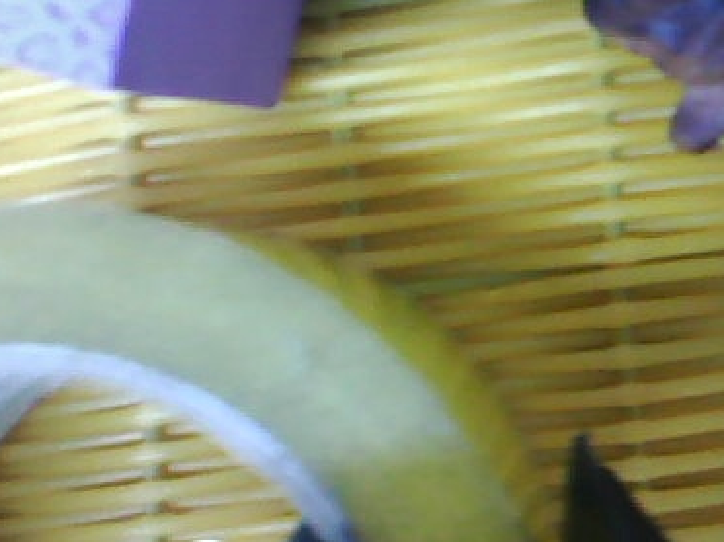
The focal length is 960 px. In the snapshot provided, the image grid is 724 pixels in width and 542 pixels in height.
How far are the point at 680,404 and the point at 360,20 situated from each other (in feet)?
0.240

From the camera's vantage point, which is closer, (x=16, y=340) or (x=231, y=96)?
(x=16, y=340)

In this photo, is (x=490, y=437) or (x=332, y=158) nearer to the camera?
(x=490, y=437)

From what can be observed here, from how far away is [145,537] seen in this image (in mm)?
152

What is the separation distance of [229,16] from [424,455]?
5.5 centimetres

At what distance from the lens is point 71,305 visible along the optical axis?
9.6 centimetres

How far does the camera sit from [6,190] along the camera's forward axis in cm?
15.5

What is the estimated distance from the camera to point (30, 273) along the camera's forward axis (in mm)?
97

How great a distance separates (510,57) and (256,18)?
3.8 cm

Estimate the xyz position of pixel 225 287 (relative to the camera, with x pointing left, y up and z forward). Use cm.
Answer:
(1.3, -0.2, 9.2)

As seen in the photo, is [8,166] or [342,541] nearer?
[342,541]

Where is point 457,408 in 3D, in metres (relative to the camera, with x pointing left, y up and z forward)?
(-0.010, -0.014, 0.096)

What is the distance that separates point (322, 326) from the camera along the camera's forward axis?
0.091 m

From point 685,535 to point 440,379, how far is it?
0.065m

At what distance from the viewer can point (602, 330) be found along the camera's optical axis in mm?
138

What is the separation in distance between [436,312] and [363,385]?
2.13 inches

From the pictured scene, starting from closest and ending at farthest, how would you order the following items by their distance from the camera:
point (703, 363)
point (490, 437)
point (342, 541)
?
1. point (342, 541)
2. point (490, 437)
3. point (703, 363)

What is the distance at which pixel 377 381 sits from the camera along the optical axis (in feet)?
0.293

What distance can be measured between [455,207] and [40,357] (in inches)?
2.58

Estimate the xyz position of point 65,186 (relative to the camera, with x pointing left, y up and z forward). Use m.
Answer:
(0.045, 0.013, 0.153)

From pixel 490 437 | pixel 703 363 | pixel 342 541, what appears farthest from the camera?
pixel 703 363

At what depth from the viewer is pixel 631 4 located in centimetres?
10.9

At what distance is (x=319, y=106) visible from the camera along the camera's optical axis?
0.145 meters
